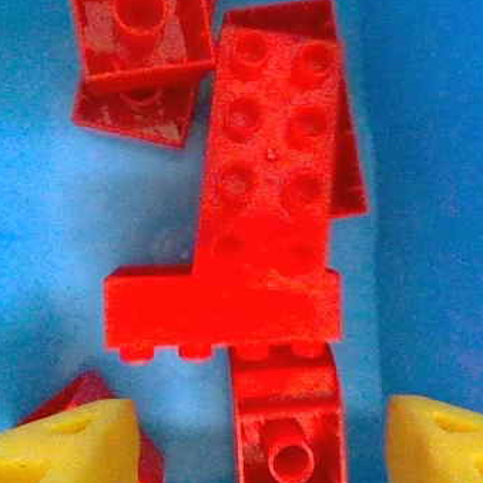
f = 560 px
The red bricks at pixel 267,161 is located 7 centimeters from the end effector's fingertips.
